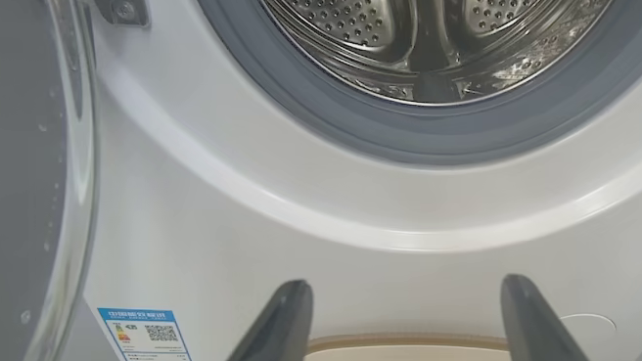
Between the surface at (137, 195) and the surface at (460, 133), the distance is 236 mm.
The distance from the surface at (583, 281) to the surface at (480, 157) is 176 mm.
Relative to the camera, the surface at (43, 343) sits at a depth of 244 mm.
The difference in camera distance, the surface at (583, 281) minus the surface at (460, 133), is 65 mm.
The z-distance from the camera to the surface at (137, 195) is 376 mm.
The depth at the surface at (480, 157) is 357 mm.
